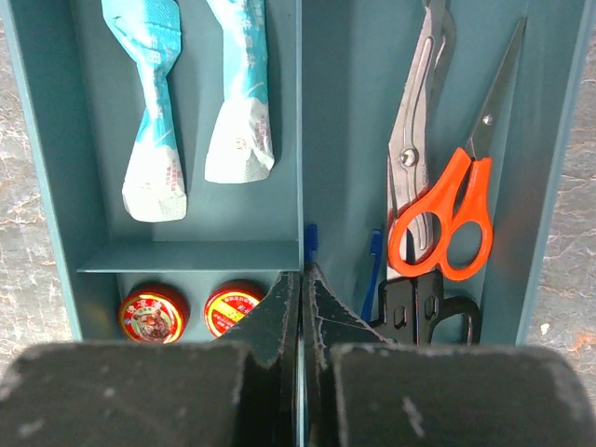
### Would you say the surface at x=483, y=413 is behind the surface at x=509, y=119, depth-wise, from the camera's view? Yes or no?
no

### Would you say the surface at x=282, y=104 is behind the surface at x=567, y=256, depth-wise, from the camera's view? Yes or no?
no

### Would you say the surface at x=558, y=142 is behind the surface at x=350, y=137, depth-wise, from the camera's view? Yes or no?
no

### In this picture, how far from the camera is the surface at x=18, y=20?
10.9cm

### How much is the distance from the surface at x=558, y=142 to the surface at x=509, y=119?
2.6cm

